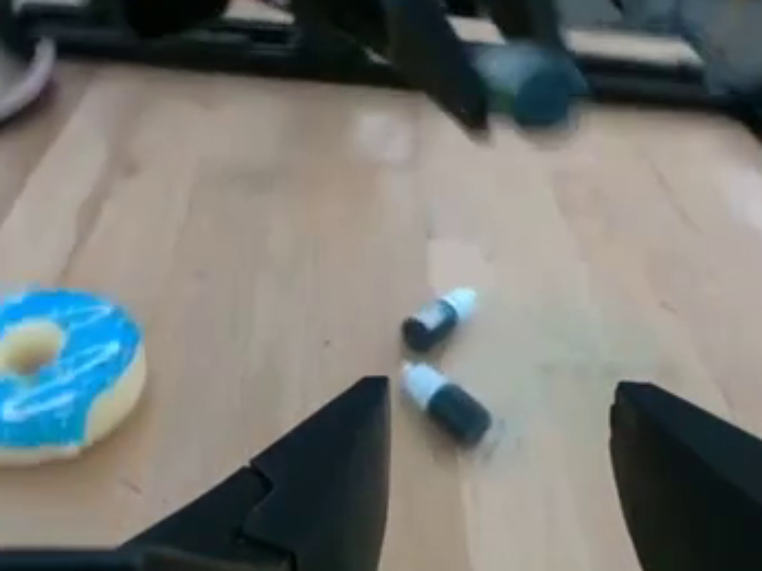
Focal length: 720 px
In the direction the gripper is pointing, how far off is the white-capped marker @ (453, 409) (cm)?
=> 17.0cm.
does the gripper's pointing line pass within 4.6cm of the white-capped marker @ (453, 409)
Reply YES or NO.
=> NO.
